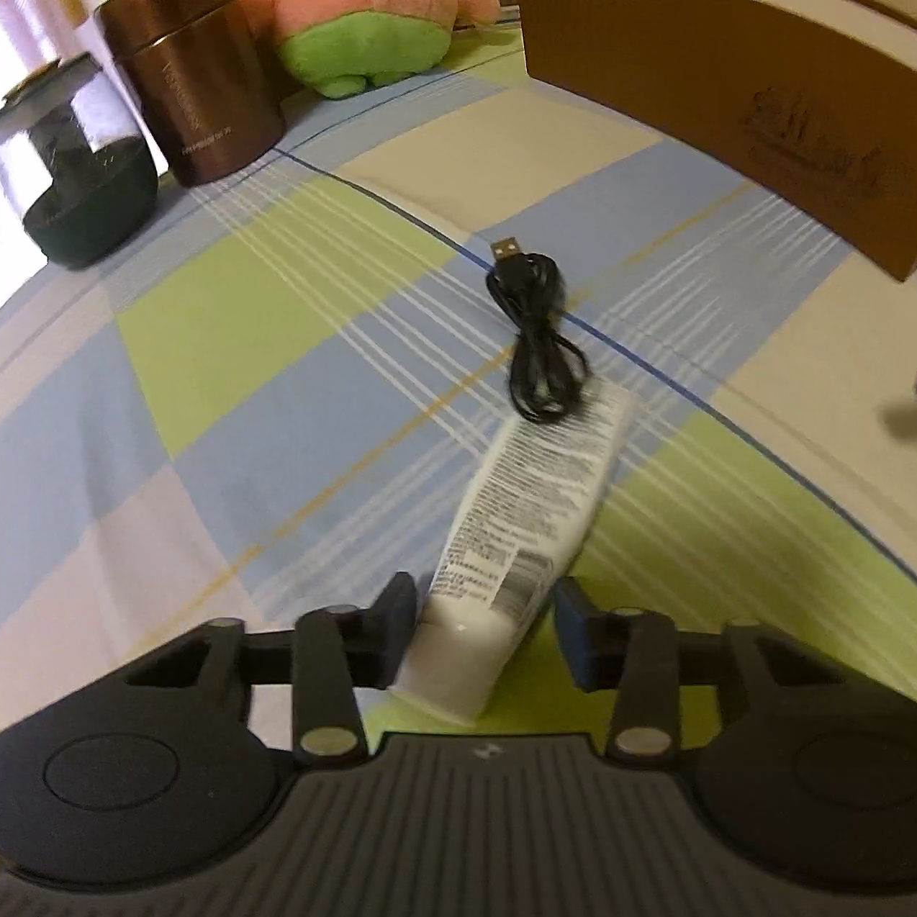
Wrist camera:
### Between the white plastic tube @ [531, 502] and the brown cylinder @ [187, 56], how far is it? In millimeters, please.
402 mm

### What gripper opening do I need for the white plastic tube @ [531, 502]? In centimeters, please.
3.7 cm

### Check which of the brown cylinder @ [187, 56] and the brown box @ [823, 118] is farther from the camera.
the brown cylinder

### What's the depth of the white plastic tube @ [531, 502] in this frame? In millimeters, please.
170 mm

